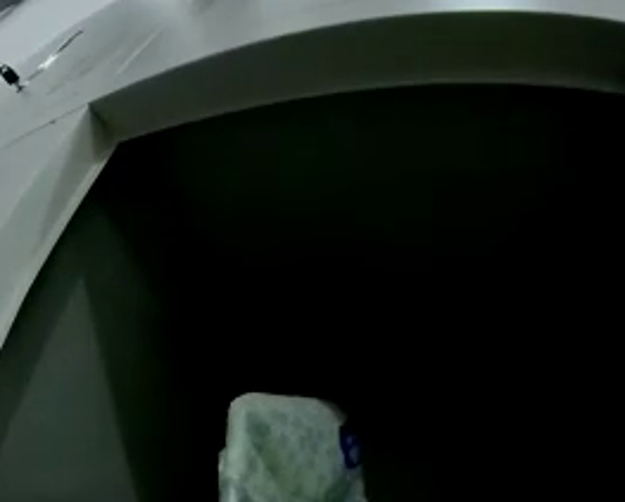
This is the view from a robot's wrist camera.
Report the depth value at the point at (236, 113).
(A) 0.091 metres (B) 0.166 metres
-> B
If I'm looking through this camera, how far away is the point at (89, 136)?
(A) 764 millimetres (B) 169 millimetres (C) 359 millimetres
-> B
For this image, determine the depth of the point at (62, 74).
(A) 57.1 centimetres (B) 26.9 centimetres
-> B
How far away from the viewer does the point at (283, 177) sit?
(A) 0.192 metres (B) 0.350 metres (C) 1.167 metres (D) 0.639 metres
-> A
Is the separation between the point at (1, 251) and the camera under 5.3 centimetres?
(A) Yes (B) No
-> B
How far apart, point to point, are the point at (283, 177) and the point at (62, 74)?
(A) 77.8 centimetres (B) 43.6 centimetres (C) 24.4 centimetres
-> C
